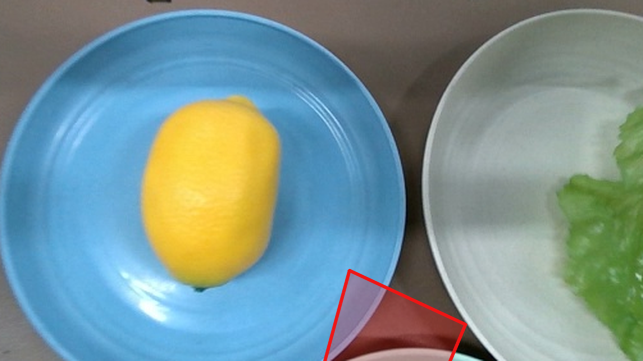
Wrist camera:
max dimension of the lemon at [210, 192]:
3.3 inches
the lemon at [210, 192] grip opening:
2.2 inches
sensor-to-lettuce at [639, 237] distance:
9.7 inches
